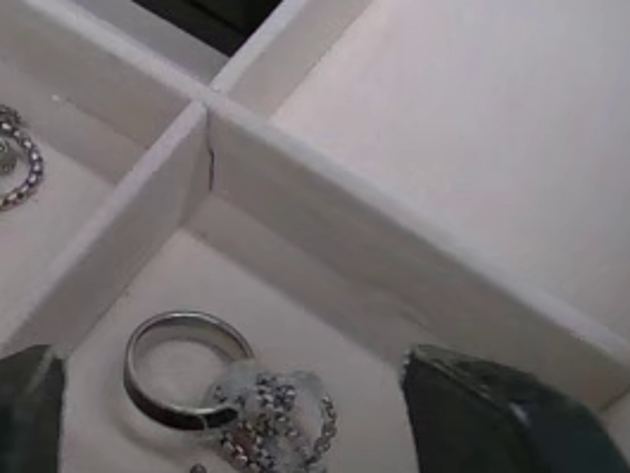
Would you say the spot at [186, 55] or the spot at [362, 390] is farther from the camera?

the spot at [186, 55]

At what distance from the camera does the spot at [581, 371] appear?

0.145 metres

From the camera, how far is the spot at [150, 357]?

0.157 metres

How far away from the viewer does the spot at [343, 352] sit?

0.162 metres

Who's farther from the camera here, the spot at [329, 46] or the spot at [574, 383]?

the spot at [329, 46]

